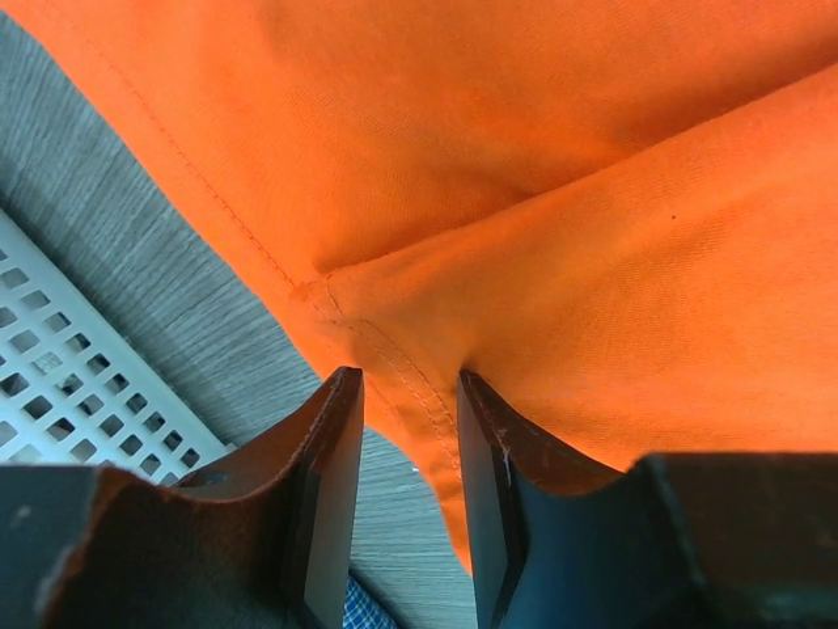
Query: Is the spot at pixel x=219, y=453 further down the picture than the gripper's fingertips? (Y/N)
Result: Y
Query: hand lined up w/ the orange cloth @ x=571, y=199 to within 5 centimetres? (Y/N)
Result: N
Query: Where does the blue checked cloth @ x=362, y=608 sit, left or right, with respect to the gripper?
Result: left
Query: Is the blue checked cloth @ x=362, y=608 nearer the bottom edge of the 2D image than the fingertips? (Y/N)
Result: Y
